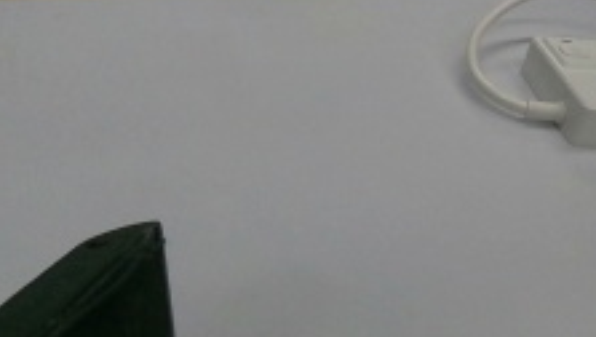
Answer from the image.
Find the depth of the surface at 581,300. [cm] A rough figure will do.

Estimated at 21 cm.

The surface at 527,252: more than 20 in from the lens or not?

No

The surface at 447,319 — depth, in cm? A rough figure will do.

About 21 cm.

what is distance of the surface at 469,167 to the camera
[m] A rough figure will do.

Maybe 0.28 m.

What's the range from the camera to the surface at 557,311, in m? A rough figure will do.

Looks like 0.21 m.

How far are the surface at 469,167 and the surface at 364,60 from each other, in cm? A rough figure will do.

Approximately 12 cm.

